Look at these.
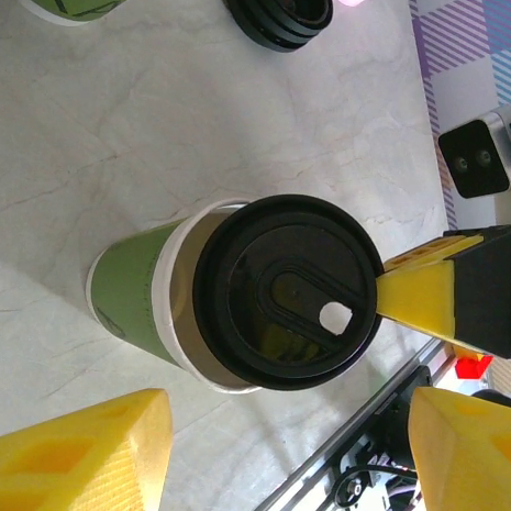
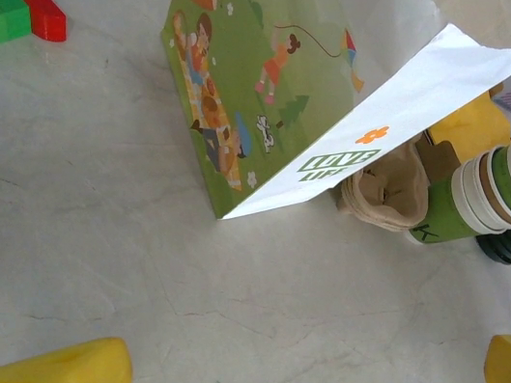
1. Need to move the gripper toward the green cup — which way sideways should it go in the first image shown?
Left
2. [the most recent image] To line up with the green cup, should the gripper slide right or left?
Right
